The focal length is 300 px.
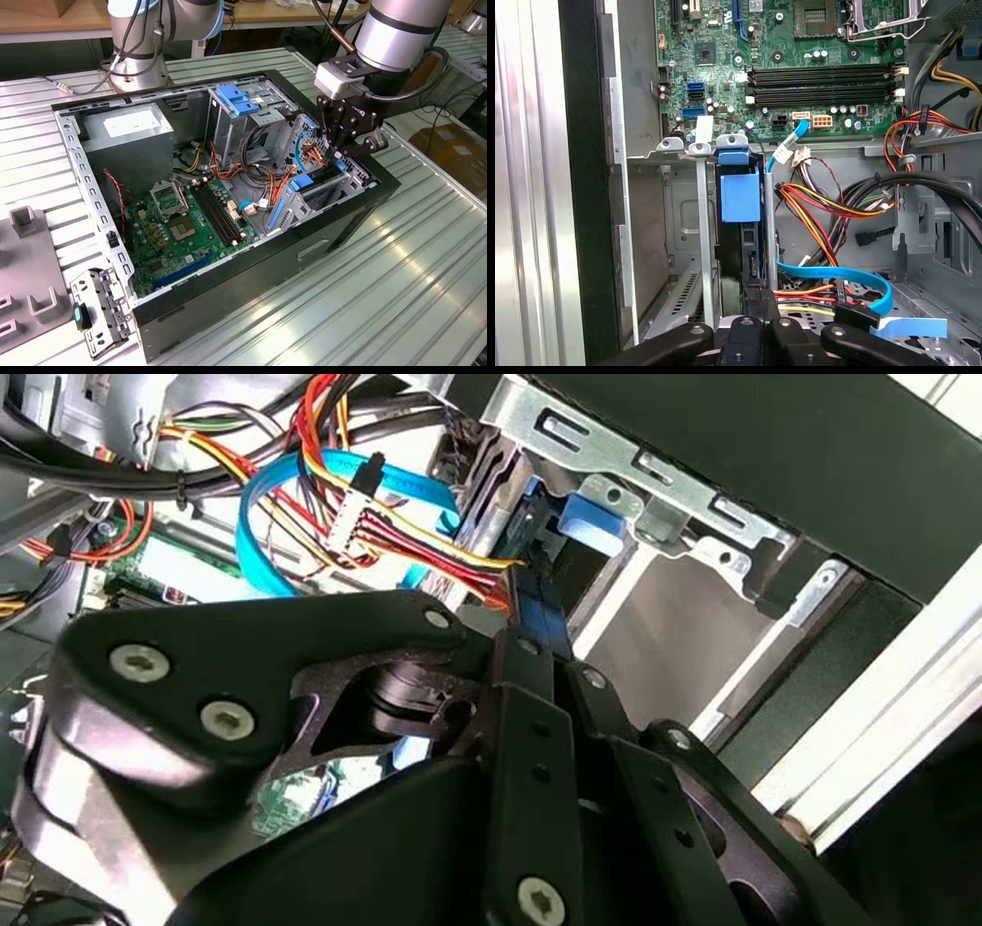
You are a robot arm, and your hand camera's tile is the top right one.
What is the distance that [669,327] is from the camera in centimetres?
19.9

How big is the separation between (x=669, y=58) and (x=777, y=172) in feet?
0.528

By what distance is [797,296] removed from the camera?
0.171m

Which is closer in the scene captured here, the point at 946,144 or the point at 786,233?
the point at 946,144

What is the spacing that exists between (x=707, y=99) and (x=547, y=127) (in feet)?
0.611

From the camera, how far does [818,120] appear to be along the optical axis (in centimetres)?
29.3

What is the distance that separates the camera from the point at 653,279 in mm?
261

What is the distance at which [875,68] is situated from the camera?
0.962 feet

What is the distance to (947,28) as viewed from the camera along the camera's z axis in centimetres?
28.2

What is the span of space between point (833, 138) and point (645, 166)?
189mm

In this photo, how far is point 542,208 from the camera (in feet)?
1.101

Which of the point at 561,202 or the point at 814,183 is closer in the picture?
the point at 814,183

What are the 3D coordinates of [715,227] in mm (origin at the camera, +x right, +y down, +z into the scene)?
(-14, 23, 175)

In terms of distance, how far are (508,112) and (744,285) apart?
0.333 m

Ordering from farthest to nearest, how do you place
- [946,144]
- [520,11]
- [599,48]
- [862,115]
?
[520,11], [862,115], [946,144], [599,48]

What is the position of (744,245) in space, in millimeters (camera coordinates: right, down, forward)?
(3, 33, 174)

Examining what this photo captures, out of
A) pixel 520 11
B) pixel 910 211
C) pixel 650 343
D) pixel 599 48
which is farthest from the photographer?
pixel 520 11

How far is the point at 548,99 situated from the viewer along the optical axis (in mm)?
328

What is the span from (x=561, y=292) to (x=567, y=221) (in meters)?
0.084

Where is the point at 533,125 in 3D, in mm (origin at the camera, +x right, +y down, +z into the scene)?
(-228, -68, 330)

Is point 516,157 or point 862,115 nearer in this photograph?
point 862,115

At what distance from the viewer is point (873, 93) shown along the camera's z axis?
29.6 centimetres

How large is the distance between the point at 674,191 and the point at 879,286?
223mm
